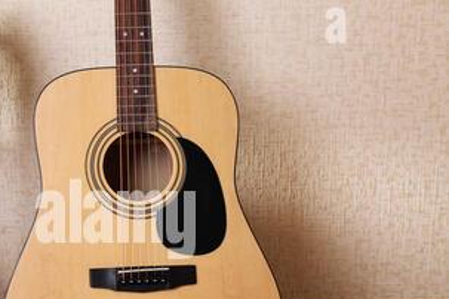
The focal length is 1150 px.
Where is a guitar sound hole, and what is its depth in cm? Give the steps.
Pixel: (138, 166)
Edge pixels: (107, 151), (169, 181)
Size in the image = sqrt((169 - 107)^2 + (181 - 151)^2) = 69 px
Physical size: about 10.1 cm
Distance from the camera = focal length * physical size / size in the image = 1150 * 10.1 / 69 = 168.3 cm
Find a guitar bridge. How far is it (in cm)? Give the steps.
Pixel: (142, 279)
Edge pixels: (91, 280), (196, 277)
Size in the image = sqrt((196 - 91)^2 + (280 - 277)^2) = 105 px
Physical size: about 14.9 cm
Distance from the camera = focal length * physical size / size in the image = 1150 * 14.9 / 105 = 163.2 cm
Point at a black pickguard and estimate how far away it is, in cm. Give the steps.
Pixel: (203, 206)
Edge pixels: (191, 253), (200, 148)
Size in the image = sqrt((200 - 191)^2 + (253 - 148)^2) = 105 px
Physical size: about 15.0 cm
Distance from the camera = focal length * physical size / size in the image = 1150 * 15.0 / 105 = 164.3 cm
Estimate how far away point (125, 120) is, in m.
1.63
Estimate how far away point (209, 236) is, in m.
1.63
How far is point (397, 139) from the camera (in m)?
1.90
